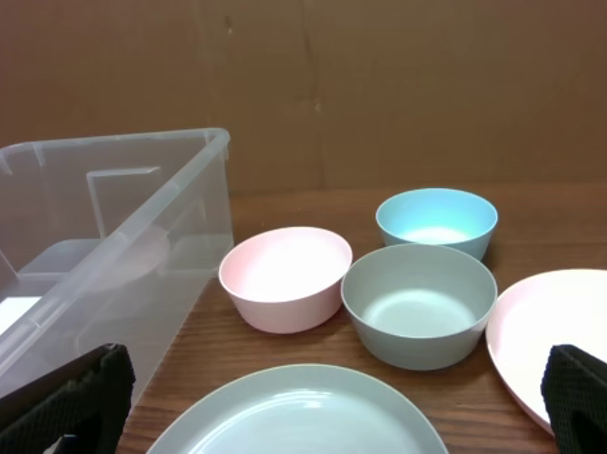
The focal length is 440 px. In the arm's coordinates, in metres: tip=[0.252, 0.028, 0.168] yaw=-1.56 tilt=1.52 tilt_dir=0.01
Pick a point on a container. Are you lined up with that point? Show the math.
Container: at (137, 227)
Going straight down, the gripper lands: below the picture
Gap right in the picture ~ -0.139 m
Gap up in the picture ~ 0.186 m
Picture right, in the arm's axes = (cos(yaw), sin(yaw)) = (cos(-1.56), sin(-1.56)) = (0.011, -1.000)
Picture up, in the arm's axes = (-sin(yaw), cos(yaw)) = (1.000, 0.011)
Move = gap right * picture right + gap up * picture up = -0.139 * (0.011, -1.000) + 0.186 * (1.000, 0.011) = (0.184, 0.141) m
Goal = tip + move = (0.252, 0.028) + (0.184, 0.141) = (0.436, 0.169) m
Length of the move = sqrt(0.184**2 + 0.141**2) = 0.232 m
Lined up (within 0.02 m)? 0.232 >= 0.02, so no
